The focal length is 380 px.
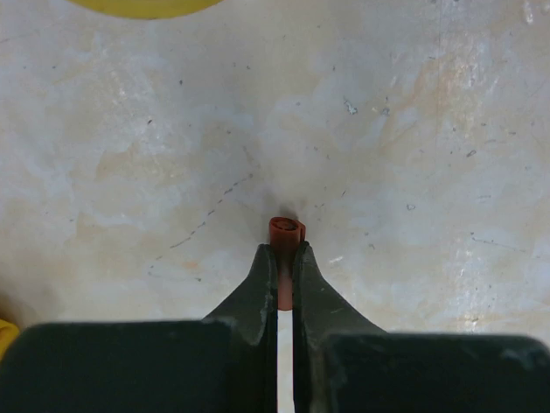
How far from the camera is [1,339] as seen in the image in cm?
16.8

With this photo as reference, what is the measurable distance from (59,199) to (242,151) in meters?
0.077

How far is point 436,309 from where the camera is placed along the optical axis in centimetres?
17.1

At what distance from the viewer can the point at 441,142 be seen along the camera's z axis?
13.1 centimetres

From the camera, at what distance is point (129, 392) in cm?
3.1

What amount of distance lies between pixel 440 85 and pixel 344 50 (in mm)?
33

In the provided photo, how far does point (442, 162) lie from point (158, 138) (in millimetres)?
102

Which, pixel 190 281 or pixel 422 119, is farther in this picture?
pixel 190 281

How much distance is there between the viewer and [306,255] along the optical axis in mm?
135

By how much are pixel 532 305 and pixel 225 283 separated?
140 millimetres

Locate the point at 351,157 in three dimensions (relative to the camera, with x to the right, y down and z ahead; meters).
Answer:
(0.028, -0.018, 0.135)

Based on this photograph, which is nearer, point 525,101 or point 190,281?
point 525,101

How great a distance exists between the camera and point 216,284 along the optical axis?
0.170m

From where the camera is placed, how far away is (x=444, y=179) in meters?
0.138

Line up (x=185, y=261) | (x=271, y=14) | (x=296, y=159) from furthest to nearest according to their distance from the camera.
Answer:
(x=185, y=261) > (x=296, y=159) > (x=271, y=14)

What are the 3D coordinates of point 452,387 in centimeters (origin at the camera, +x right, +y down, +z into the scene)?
(1.5, 1.5, 3.1)

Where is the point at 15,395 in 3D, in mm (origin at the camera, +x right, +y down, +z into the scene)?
(-21, 15, 31)

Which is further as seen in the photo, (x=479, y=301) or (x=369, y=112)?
(x=479, y=301)

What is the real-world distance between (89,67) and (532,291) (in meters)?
0.198

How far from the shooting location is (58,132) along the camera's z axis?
0.450 feet

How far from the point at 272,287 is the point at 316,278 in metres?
0.014

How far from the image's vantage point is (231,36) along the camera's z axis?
0.385ft

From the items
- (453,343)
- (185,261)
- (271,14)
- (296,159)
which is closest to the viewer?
(453,343)
